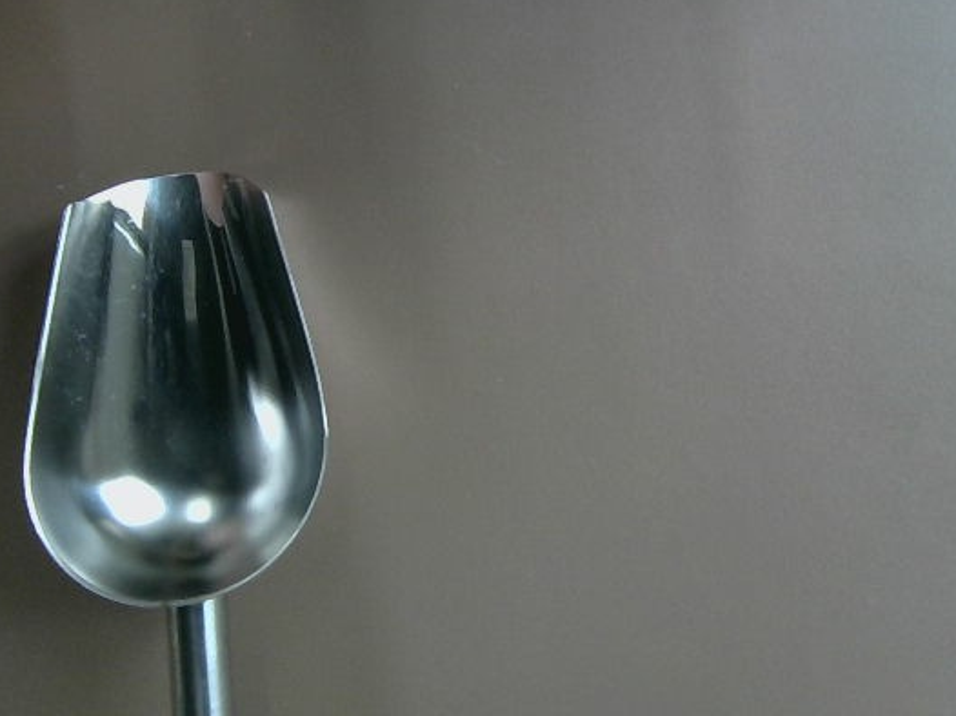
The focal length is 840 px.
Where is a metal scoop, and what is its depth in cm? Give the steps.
Location: (175, 457)
Edges: (155, 603), (211, 172)
Size in the image = sqrt((211 - 155)**2 + (603 - 172)**2) = 435 px
True size ~ 14.8 cm
Distance = focal length * true size / size in the image = 840 * 14.8 / 435 = 28.6 cm
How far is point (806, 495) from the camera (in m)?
0.336
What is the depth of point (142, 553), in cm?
28.2
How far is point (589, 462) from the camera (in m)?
0.329
